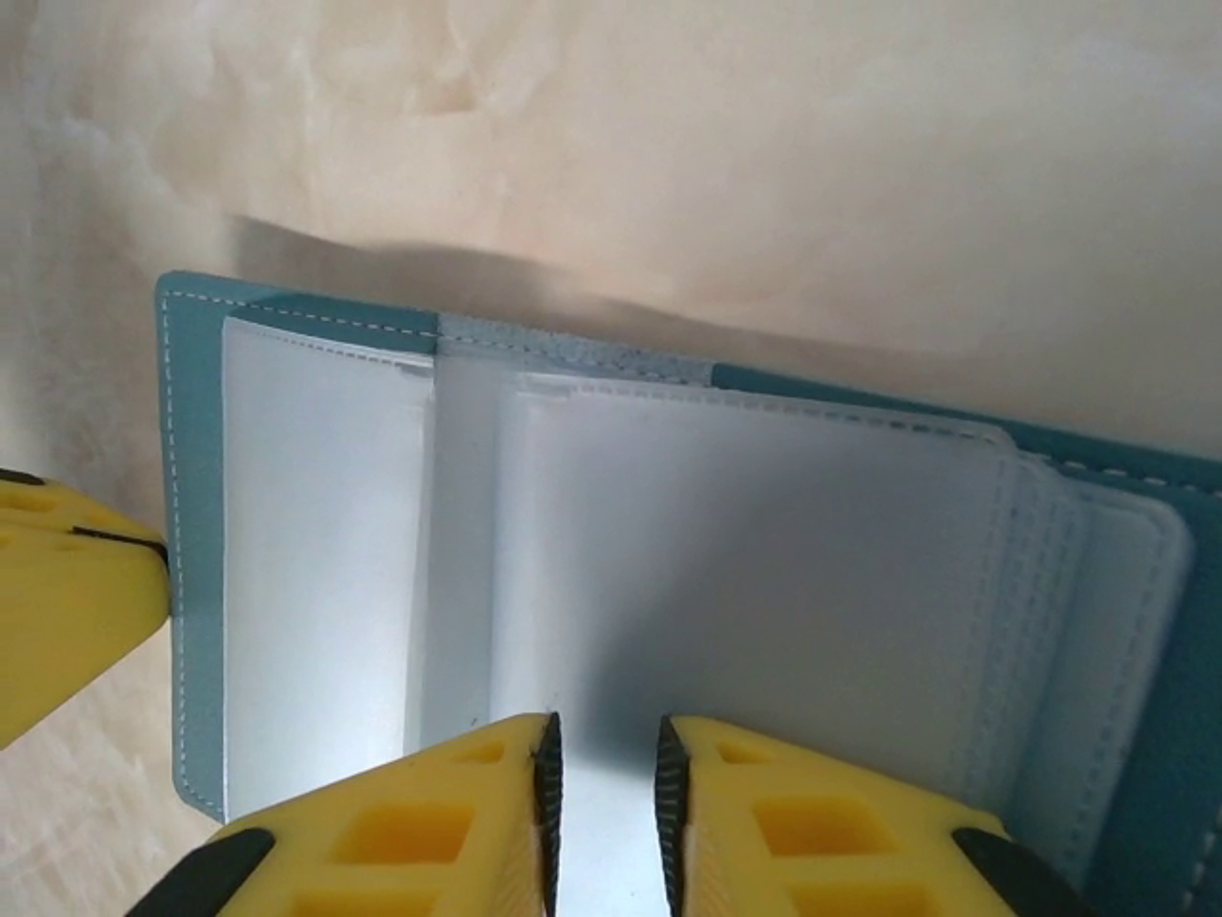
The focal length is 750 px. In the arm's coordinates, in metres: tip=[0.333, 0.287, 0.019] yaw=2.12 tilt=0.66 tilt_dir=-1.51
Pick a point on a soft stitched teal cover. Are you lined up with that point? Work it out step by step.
Soft stitched teal cover: pixel (1156, 860)
Where the gripper would land, going straight down: (616, 750)
Gap right in the image ≈ 0.054 m
Gap up in the image ≈ 0.006 m (measured parallel to the ground, though from here the point appears below the landing spot)
Image right, in the arm's axes = (cos(yaw), sin(yaw)) = (cos(2.12), sin(2.12)) = (-0.522, 0.853)
Image up, in the arm's axes = (-sin(yaw), cos(yaw)) = (-0.853, -0.522)
Move = gap right · image right + gap up · image up = 0.054 · (-0.522, 0.853) + 0.006 · (-0.853, -0.522) = (-0.033, 0.043) m
Goal = tip + move = (0.333, 0.287) + (-0.033, 0.043) = (0.300, 0.330) m
Distance to move = √((-0.033)² + 0.043²) = 0.054 m
Lined up (within 0.02 m)? 0.054 ≥ 0.02, so no
